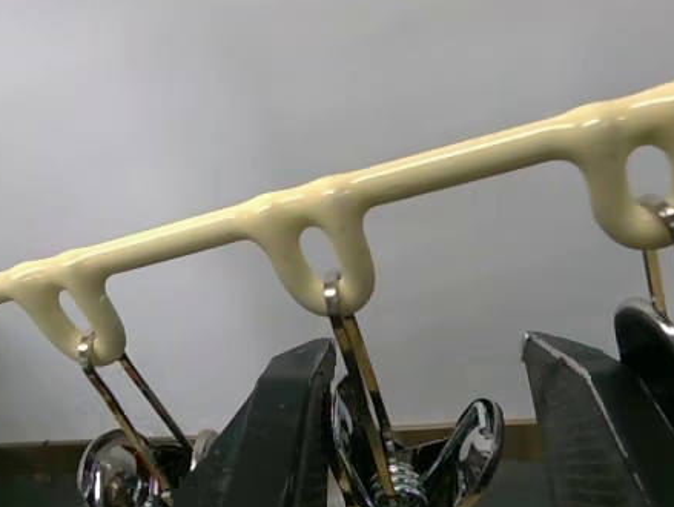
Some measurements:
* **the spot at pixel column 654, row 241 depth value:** 8.7 centimeters
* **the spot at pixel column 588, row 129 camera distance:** 8.3 centimeters
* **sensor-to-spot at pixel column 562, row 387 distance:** 8.2 centimeters
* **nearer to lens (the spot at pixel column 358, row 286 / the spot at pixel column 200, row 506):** The spot at pixel column 200, row 506
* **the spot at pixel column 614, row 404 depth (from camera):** 7.0 centimeters
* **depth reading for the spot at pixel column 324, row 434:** 8.4 centimeters
